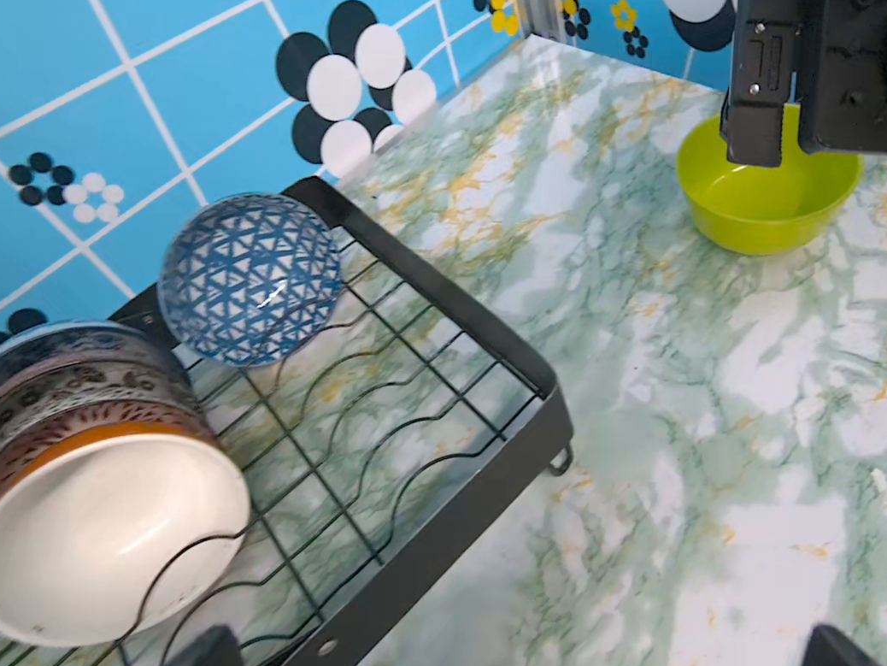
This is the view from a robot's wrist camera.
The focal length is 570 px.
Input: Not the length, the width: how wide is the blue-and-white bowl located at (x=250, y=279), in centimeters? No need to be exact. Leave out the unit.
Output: 12
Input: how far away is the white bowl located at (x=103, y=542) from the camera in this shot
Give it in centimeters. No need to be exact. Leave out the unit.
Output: 32
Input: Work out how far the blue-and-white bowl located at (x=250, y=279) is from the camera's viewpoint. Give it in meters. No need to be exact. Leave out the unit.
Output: 0.40
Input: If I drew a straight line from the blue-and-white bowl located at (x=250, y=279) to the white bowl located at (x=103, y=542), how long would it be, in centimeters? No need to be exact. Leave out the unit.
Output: 17
